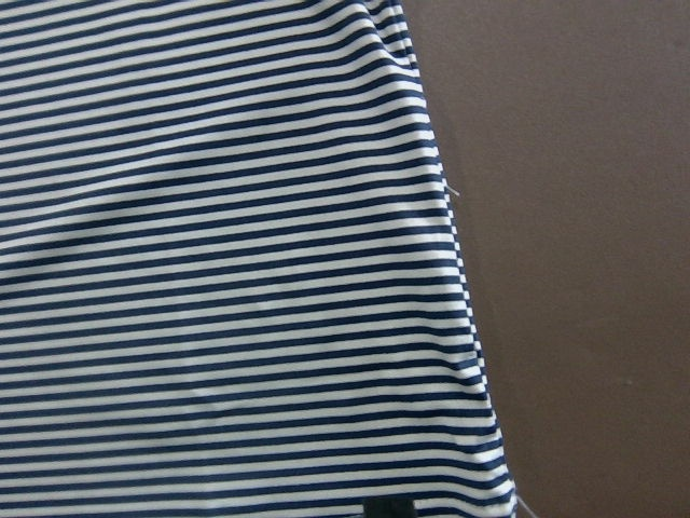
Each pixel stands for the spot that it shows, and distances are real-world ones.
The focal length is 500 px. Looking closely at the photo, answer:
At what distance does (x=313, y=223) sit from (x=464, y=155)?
66 millimetres

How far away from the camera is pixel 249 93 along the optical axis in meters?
0.206

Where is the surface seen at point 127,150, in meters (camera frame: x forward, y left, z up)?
(0.210, 0.092, 0.045)

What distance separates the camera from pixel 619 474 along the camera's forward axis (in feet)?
0.615

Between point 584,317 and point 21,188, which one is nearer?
point 584,317

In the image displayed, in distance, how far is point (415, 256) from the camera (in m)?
0.195

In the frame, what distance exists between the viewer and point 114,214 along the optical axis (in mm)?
207

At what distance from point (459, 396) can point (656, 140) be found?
0.123 metres

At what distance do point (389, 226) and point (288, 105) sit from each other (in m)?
0.065

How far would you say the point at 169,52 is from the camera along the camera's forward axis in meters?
0.211

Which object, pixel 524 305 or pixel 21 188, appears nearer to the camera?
pixel 524 305

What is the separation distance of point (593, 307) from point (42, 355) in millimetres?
224

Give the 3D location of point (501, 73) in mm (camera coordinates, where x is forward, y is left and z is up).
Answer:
(197, -62, 73)

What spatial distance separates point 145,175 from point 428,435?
0.155 m

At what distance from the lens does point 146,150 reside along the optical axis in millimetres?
208

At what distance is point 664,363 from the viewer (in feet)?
0.614

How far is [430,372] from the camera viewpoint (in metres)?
0.192

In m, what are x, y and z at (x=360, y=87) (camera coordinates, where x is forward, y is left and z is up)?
(0.200, -0.006, 0.068)

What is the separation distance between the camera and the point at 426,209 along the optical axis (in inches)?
7.67

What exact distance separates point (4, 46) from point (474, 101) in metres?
0.203
